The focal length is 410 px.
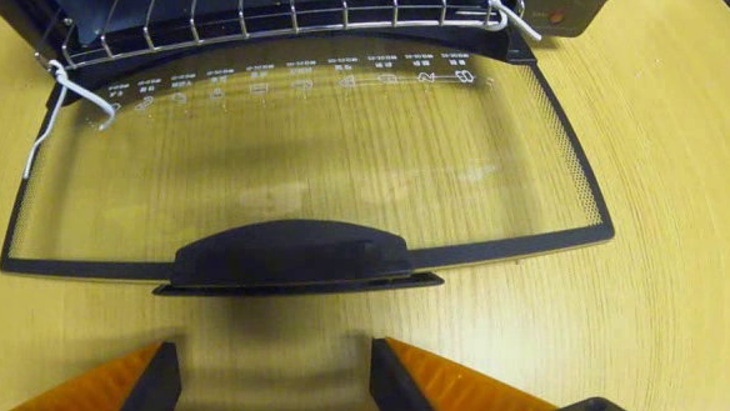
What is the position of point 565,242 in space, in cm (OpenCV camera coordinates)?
(10.7, 2.3, 19.8)

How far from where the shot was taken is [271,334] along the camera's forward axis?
17.4 centimetres

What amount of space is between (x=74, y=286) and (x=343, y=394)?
0.148 m

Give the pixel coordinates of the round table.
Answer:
(653, 219)

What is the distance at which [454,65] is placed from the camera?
0.759ft

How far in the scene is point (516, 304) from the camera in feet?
0.617

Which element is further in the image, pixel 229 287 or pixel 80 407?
pixel 229 287

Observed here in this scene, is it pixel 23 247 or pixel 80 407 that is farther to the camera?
pixel 23 247

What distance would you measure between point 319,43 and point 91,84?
0.459ft

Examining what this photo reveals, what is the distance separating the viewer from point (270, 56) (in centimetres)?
22.4

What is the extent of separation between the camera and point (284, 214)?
190 millimetres

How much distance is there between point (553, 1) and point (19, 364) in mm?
379

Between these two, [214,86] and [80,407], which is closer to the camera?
[80,407]

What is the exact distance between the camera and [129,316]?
0.168 metres

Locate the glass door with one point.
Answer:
[303,169]

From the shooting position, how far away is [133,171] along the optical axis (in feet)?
0.638

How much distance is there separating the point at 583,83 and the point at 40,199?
0.358m

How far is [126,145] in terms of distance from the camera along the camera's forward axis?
0.654 feet

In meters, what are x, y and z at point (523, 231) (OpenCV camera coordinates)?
(0.081, 0.016, 0.198)
